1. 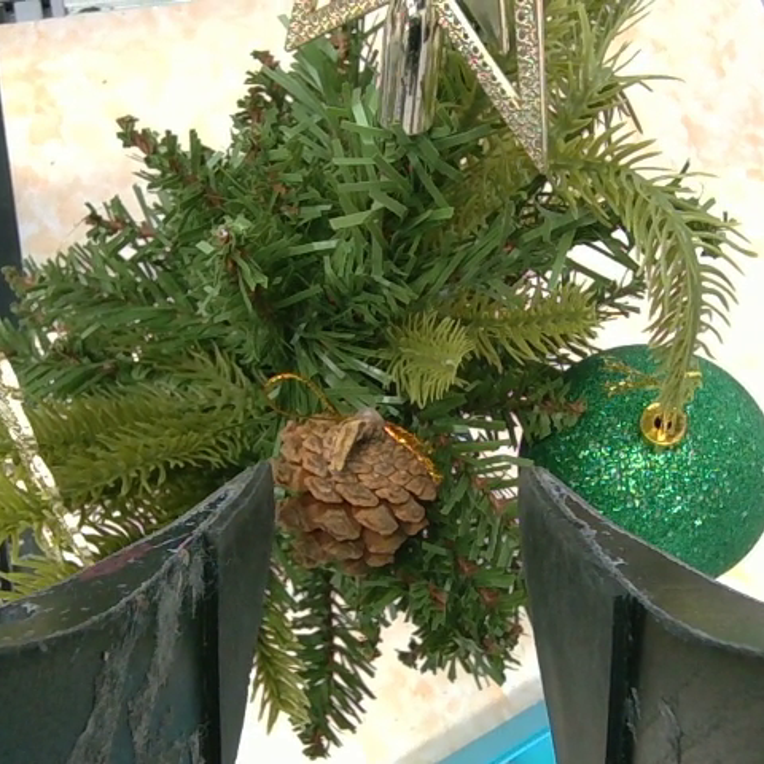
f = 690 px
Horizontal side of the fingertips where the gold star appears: right
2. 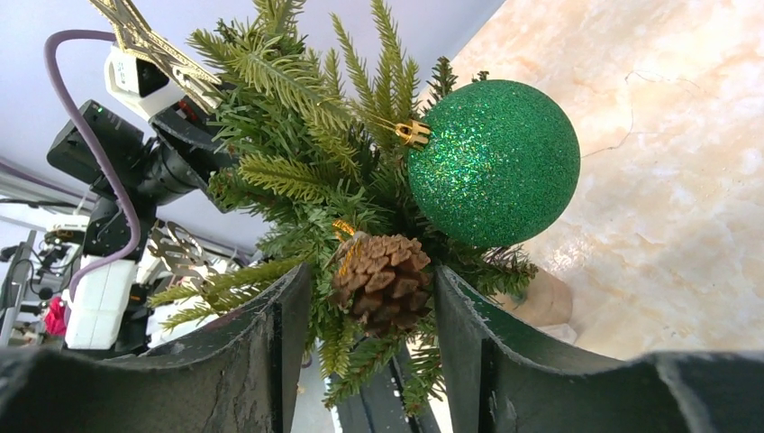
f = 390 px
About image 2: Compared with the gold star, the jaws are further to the right in the image.
